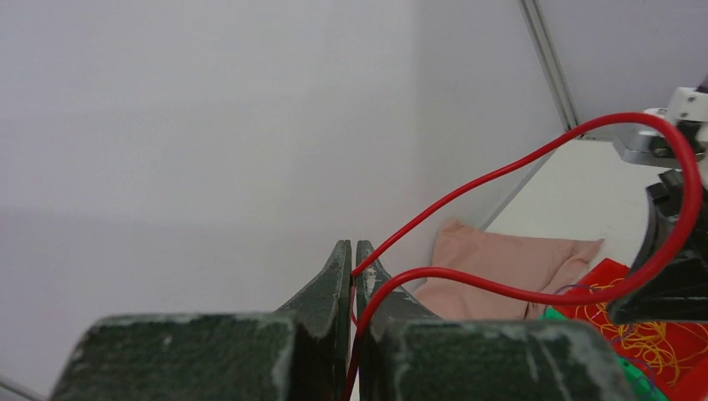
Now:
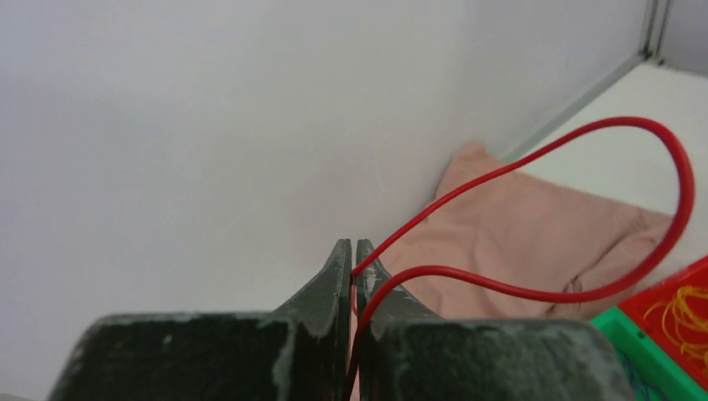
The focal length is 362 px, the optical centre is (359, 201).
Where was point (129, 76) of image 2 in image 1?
[225, 215]
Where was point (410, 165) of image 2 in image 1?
[406, 242]
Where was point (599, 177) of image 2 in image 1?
[547, 224]
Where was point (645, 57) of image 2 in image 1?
[571, 132]
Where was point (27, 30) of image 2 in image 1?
[181, 202]
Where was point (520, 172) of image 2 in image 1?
[490, 232]
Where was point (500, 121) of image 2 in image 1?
[468, 199]
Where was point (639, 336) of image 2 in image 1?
hidden
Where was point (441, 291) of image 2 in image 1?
hidden
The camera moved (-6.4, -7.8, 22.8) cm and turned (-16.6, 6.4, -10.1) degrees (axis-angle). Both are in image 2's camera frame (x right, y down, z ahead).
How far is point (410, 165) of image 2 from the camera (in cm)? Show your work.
Match in image 1: (406, 242)
Lens distortion: small
Corrected for the turn = (406, 242) rotated by (16.6, -6.4, 10.1) degrees = (367, 141)
Disparity in x = 367 - 410 = -43 px
Pixels from centre = 367 - 359 = 8 px
Depth = (focal length * move right - pixels from centre * move ahead) / disparity = (362 * (-6.4) - 8 * 22.8) / (-43) = (-2316.8 - 182.4) / (-43) = -2499.2 / (-43) = 58.1 cm
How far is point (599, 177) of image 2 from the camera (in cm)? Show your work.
Match in image 1: (547, 224)
Lens distortion: small
Corrected for the turn = (547, 224) rotated by (16.6, -6.4, 10.1) degrees = (502, 148)
Disparity in x = 502 - 599 = -97 px
Pixels from centre = 502 - 359 = 143 px
Depth = (focal length * move right - pixels from centre * move ahead) / disparity = (362 * (-6.4) - 143 * 22.8) / (-97) = (-2316.8 - 3260.4) / (-97) = -5577.2 / (-97) = 57.5 cm
